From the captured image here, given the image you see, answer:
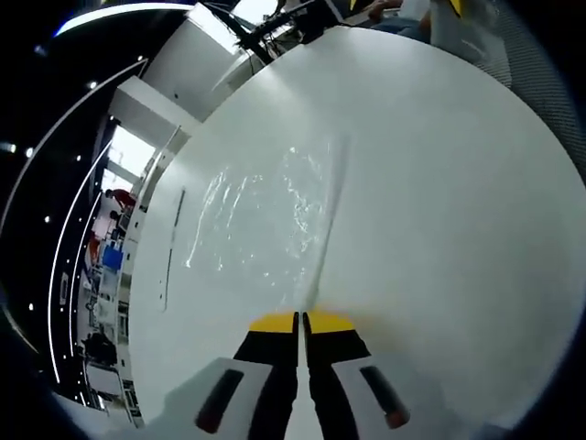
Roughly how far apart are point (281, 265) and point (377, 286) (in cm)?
8.3

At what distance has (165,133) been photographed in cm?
312.4

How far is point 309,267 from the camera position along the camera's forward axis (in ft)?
0.478

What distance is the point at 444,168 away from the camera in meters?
0.108

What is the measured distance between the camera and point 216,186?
30.5cm

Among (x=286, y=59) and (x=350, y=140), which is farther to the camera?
(x=286, y=59)

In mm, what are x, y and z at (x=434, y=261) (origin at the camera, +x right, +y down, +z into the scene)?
(84, 25, 95)

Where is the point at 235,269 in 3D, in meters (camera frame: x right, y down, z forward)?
(-0.066, 0.052, 0.195)

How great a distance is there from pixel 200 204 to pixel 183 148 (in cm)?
63.7

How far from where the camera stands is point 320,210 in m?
0.161

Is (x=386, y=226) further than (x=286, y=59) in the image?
No

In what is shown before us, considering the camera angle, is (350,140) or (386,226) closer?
(386,226)

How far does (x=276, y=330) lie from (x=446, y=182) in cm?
14.1

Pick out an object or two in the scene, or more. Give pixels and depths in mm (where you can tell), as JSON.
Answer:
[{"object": "clear zip bag", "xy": [265, 220]}, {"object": "white table", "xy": [440, 229], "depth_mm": 98}]

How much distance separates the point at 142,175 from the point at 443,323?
5974mm

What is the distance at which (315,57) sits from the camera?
32.9cm

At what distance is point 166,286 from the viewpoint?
30.3cm

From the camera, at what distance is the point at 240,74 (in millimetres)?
1593
